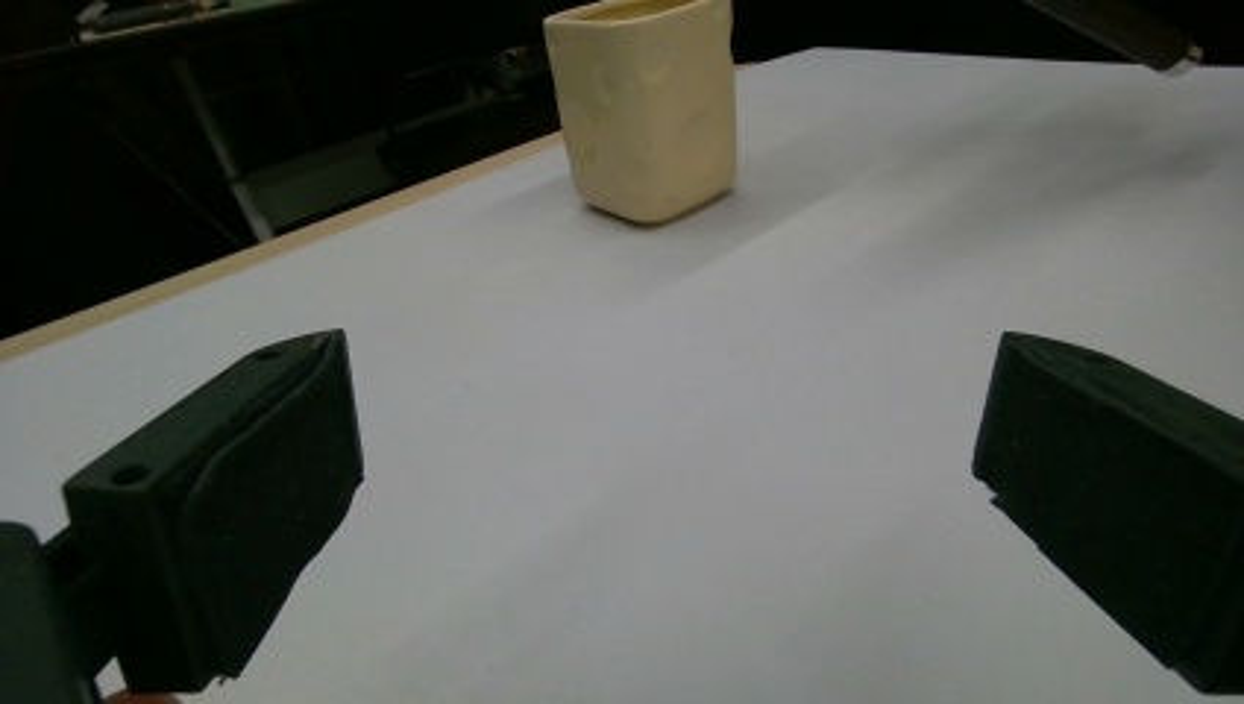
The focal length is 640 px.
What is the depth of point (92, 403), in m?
0.299
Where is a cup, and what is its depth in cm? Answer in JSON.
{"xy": [641, 63], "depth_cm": 31.5}
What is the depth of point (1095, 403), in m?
0.073
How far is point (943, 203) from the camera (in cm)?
35.0
